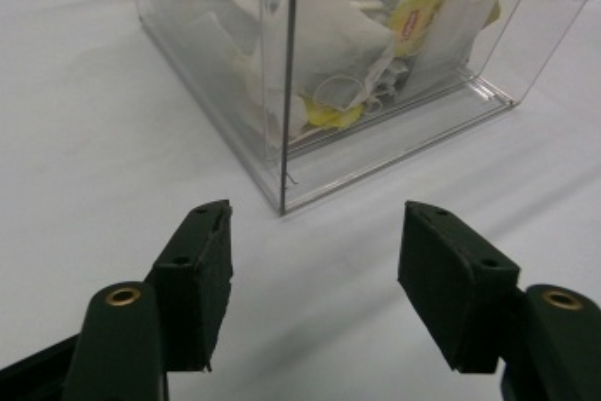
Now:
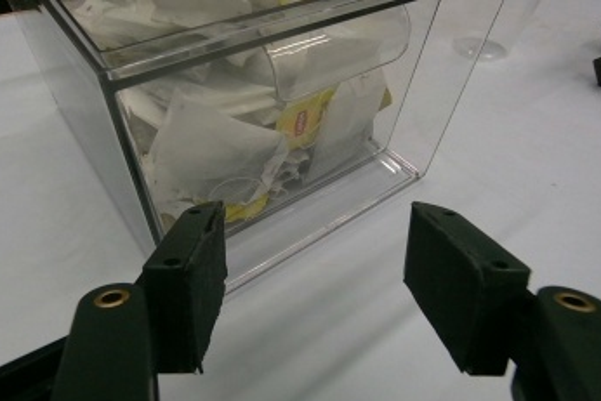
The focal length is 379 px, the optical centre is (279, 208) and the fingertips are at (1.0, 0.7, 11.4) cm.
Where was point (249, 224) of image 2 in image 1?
[340, 137]
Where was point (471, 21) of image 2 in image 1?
out of view
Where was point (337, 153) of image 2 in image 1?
[432, 73]
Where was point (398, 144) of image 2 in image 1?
[491, 74]
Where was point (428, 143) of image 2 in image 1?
[522, 76]
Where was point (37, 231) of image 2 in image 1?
[130, 133]
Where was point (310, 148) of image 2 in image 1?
[412, 57]
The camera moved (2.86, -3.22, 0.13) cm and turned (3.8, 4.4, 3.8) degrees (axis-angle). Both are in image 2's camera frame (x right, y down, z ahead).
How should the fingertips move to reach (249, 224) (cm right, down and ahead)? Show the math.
Match in image 1: (340, 137)
Lens distortion: small
Corrected for the turn = (340, 137) rotated by (-3.8, -4.4, -3.8) degrees = (306, 160)
Shift in y = 160 - 224 = -64 px
Pixels from centre = 160 - 208 = -48 px
Depth = (focal length × move down - pixels from centre × move ahead) / shift = (379 × (-3.22) - (-48) × 0.13) / (-64) = (-1220.38 - (-6.24)) / (-64) = -1214.14 / (-64) = 19.0 cm
Right of the camera = (x - centre x) × depth / focal length = (249 - 279) × 19.0 / 379 = -1.5 cm
Down from the camera = (y - centre y) × depth / focal length = (224 - 208) × 19.0 / 379 = 0.8 cm
From the fingertips = (right, down, depth) - fingertips = (-1.5, 0.8, 19.0) - (1.0, 0.7, 11.4) = (-2.5, 0.1, 7.6) cm
If I closed now, would that point be between the fingertips? no
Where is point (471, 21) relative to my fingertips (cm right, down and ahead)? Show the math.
Match in image 1: out of view, so can't triangulate
Estimated depth ≈ 15.1 cm
Right of the camera ≈ 7.7 cm
Down from the camera ≈ -7.6 cm
From the fingertips = (right, down, depth) - fingertips = (7.7, -7.6, 15.1) - (1.0, 0.7, 11.4) = (6.7, -8.3, 3.7) cm
If I closed now, would that point be between the fingertips? no
